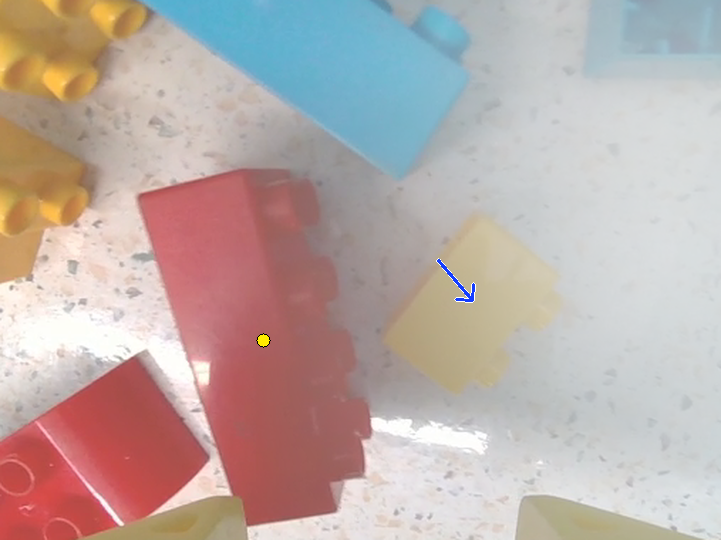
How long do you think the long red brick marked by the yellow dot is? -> That's around 0.066 m.
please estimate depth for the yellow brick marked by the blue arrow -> Its depth is about 0.107 m.
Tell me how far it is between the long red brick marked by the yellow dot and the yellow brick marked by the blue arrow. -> Best guess: 0.040 m.
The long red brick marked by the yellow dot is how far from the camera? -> It's 0.097 m away.
